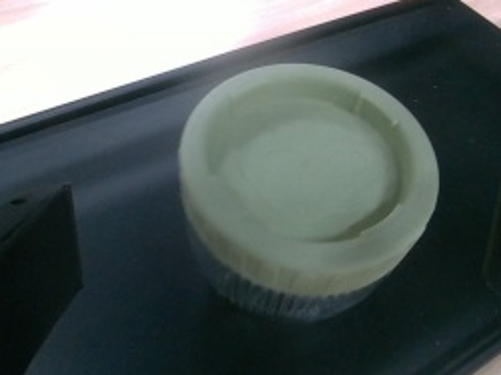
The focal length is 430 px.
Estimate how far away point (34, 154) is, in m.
0.217
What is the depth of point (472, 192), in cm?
21.8
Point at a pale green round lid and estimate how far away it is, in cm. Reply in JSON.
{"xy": [312, 174], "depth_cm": 13.8}
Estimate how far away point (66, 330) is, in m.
0.168
